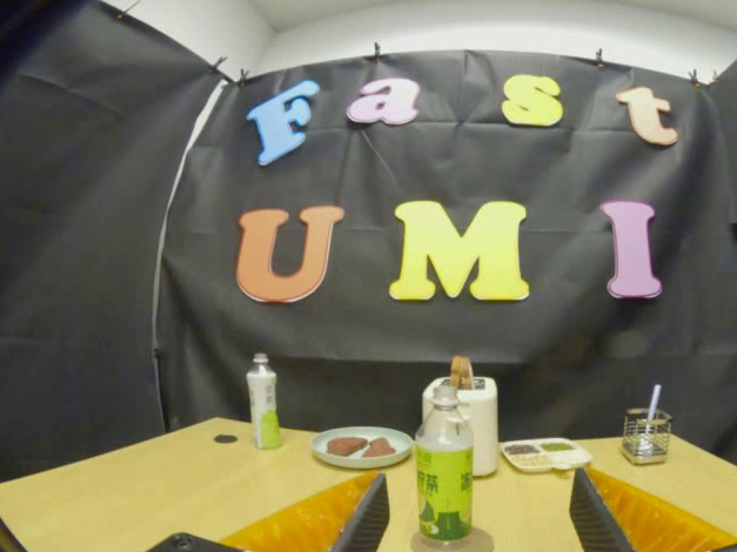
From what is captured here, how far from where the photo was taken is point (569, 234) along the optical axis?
84.9 cm

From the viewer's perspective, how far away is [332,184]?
3.425 ft

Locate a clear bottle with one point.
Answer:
(446, 472)

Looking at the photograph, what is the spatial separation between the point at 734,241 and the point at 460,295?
2.725ft

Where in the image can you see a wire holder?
(647,437)

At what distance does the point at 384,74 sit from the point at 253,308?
0.94 metres

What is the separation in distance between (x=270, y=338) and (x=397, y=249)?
1.349 feet

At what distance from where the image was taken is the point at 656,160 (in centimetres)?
83.4

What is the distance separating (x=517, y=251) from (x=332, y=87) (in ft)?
2.93

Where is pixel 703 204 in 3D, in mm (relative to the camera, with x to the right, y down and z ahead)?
(927, -292, 761)

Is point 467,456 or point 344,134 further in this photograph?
point 344,134

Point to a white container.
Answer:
[478, 421]

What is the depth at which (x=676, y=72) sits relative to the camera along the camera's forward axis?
90.0 centimetres

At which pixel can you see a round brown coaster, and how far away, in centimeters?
(453, 550), 29.0 centimeters

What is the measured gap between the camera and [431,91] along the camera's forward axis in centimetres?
105.2

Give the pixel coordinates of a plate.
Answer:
(361,446)

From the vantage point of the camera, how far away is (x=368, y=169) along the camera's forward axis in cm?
103.5

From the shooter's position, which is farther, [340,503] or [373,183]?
[373,183]

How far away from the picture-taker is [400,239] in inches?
37.88

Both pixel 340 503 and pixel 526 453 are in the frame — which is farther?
pixel 526 453

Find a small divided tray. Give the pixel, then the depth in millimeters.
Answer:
(544, 453), 544 millimeters

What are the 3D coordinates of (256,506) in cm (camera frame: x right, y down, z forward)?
(-18.0, 33.1, 40.1)

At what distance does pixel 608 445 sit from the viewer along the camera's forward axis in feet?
1.87
